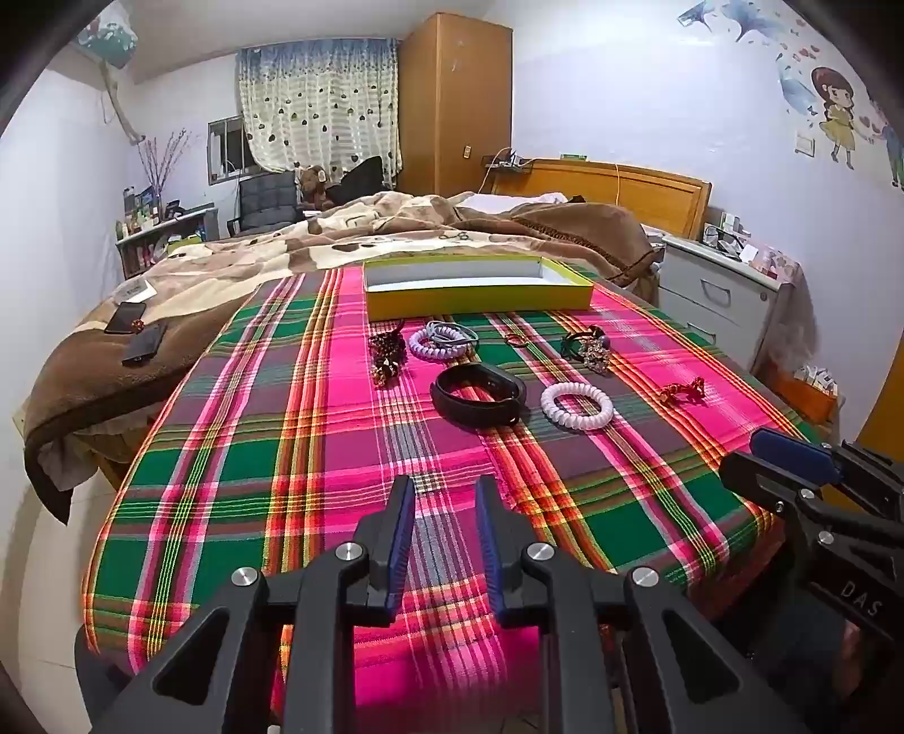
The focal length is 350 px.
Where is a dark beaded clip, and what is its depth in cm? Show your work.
Pixel: (387, 353)
Opposite edges: (371, 356), (405, 354)
Size in pixels = √((405 - 371)² + (356 - 354)²) = 34 px
Physical size ≈ 2.9 cm
Depth = focal length · physical size / size in pixels = 350 · 2.9 / 34 = 29.9 cm
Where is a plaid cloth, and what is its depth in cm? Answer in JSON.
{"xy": [283, 441], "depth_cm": 20.5}
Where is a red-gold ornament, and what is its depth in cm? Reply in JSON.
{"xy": [682, 390], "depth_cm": 26.0}
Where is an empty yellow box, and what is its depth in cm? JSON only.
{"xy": [478, 297], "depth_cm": 37.5}
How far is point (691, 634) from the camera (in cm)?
4.5
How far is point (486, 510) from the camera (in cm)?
10.0
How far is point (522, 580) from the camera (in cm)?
7.3
